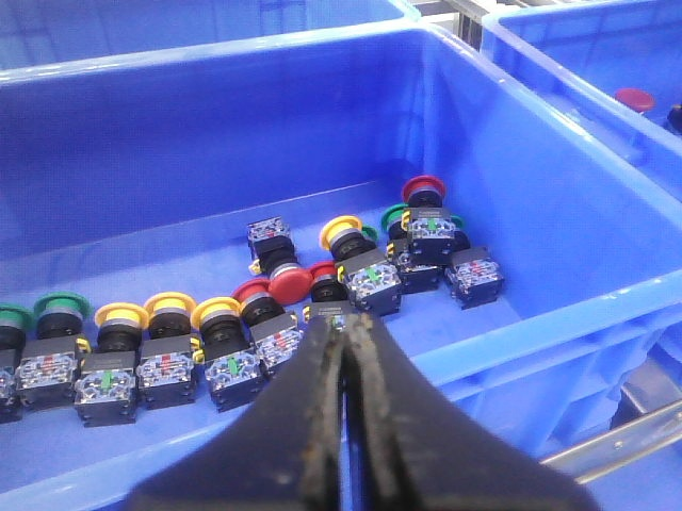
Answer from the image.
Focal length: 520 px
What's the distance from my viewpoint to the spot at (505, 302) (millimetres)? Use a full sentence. The camera is separated from the spot at (505, 302) by 424 millimetres.
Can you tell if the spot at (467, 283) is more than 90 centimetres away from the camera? no
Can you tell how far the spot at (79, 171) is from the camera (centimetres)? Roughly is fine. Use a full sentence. Looking through the camera, the spot at (79, 171) is about 41 centimetres away.
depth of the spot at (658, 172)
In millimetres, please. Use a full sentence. The spot at (658, 172) appears at a camera distance of 339 millimetres.
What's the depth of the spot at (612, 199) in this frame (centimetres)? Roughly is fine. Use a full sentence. The spot at (612, 199) sits 31 centimetres from the camera.
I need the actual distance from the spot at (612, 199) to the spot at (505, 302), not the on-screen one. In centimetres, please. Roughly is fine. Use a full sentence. The segment joining the spot at (612, 199) and the spot at (505, 302) has a length of 14 centimetres.
